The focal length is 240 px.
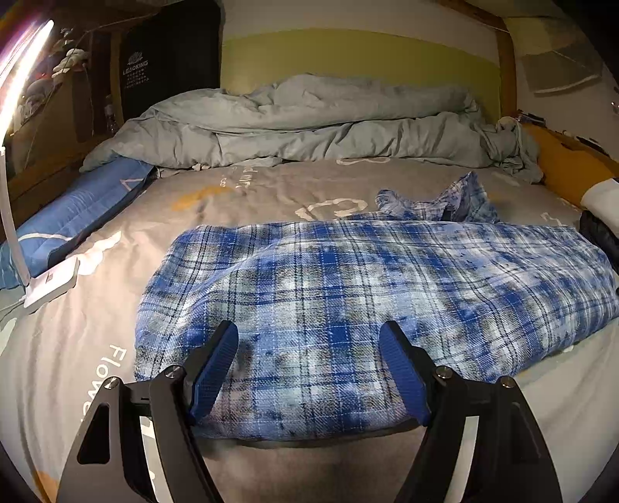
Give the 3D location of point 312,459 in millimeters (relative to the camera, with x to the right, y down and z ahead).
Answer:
(1, 105, 93)

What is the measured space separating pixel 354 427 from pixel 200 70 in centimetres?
118.0

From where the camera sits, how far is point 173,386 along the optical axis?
0.061m

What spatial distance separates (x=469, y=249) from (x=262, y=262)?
0.616ft

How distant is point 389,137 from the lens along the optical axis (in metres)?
0.586

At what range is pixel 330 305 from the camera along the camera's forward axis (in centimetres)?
15.0

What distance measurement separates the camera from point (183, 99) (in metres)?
0.573

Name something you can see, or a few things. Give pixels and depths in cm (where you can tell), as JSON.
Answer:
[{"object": "rumpled grey duvet", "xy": [310, 128], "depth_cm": 60.1}, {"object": "blue pillow", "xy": [77, 209]}, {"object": "grey bed sheet", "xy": [252, 194], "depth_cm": 44.8}]

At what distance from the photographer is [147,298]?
0.447 feet

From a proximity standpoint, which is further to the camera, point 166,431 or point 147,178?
point 147,178

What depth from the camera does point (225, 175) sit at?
56.4 centimetres

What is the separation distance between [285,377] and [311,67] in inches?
43.26

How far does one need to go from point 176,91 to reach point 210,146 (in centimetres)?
49.4

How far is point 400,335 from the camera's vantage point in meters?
0.100

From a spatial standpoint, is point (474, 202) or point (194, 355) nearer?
point (194, 355)

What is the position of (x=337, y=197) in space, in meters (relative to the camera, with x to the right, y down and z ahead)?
(0.050, -0.115, 0.418)

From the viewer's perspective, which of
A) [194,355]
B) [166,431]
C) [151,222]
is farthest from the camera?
[151,222]

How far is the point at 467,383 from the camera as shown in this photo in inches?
2.52
